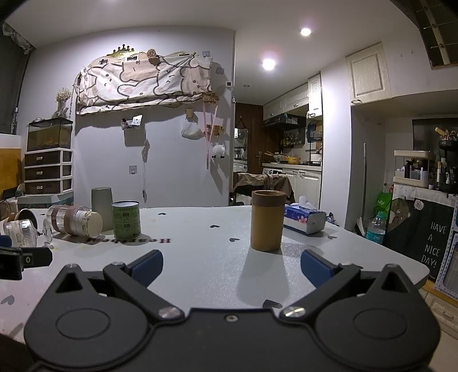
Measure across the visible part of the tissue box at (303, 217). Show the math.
Actual span ≈ 6.6 cm
Opposite edges: (299, 232), (307, 208)
Apparent span = √((307 − 299)² + (232 − 208)²) = 25 px
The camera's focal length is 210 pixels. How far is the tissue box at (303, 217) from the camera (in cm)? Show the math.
Distance from the camera = focal length × actual span ÷ apparent span = 210 × 6.6 ÷ 25 = 55.4 cm
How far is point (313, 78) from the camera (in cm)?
204.2
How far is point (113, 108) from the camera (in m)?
1.153
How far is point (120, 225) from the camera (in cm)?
45.1
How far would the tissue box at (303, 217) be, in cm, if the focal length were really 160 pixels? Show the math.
Distance from the camera = focal length × actual span ÷ apparent span = 160 × 6.6 ÷ 25 = 42.2 cm
